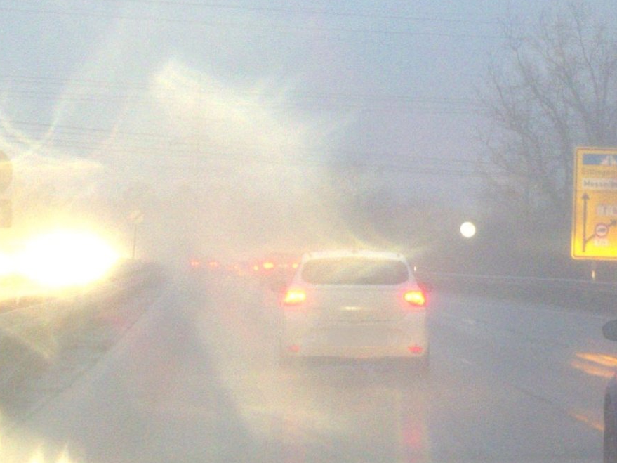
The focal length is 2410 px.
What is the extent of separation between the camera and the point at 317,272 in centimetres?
2611

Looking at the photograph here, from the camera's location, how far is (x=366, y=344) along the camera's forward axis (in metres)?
26.0

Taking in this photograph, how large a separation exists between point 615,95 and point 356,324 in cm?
4582

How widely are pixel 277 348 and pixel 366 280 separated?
4.04 feet

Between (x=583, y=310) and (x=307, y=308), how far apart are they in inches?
1794

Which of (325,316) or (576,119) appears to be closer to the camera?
(325,316)

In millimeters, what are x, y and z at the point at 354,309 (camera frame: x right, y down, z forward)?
(503, 836, 26085)

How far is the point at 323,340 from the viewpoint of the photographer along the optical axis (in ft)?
85.7

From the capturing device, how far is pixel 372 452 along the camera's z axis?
1027 inches

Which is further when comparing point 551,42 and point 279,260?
point 551,42

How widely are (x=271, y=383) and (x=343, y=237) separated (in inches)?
70.1

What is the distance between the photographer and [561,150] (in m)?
70.9

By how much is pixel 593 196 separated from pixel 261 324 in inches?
1795

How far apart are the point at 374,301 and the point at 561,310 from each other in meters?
45.4

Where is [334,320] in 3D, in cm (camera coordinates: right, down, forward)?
(28, 95, 2607)

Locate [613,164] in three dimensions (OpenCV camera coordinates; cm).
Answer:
(896, -195, 7081)

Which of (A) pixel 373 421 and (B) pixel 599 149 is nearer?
(A) pixel 373 421

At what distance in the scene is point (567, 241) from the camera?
71.0 m

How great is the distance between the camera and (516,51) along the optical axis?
233 feet

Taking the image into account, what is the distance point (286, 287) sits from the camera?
1030 inches

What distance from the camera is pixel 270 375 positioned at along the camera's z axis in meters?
26.0
